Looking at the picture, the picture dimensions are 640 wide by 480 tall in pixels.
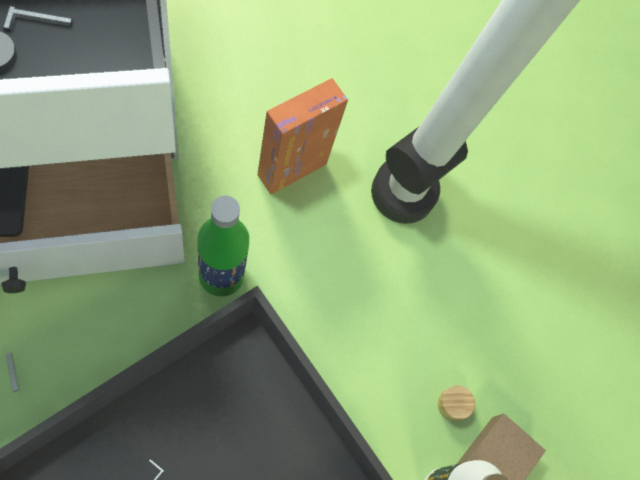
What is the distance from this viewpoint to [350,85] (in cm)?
113.4

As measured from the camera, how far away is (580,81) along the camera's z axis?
1.195 metres

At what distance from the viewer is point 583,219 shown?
3.645ft

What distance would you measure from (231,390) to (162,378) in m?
0.087

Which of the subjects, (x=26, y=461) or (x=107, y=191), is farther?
(x=107, y=191)

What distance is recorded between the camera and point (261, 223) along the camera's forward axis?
1.039 metres

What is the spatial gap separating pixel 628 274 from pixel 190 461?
660 millimetres

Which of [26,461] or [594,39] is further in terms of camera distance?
[594,39]

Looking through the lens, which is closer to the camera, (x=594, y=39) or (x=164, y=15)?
(x=164, y=15)

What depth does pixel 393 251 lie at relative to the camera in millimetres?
1052

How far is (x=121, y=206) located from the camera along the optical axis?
1.010 meters

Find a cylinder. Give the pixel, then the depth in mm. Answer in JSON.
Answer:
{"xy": [456, 403], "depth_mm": 966}

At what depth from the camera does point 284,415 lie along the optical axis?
952 millimetres

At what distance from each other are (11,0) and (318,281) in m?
0.516

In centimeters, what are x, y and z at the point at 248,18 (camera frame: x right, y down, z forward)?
(-10.8, -33.5, 114.9)

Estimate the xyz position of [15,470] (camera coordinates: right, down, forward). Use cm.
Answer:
(-35.6, 26.9, 88.8)

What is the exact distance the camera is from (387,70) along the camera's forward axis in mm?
1152

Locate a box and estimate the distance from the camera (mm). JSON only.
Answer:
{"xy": [505, 448], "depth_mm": 935}

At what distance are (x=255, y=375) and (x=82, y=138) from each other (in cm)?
45.6
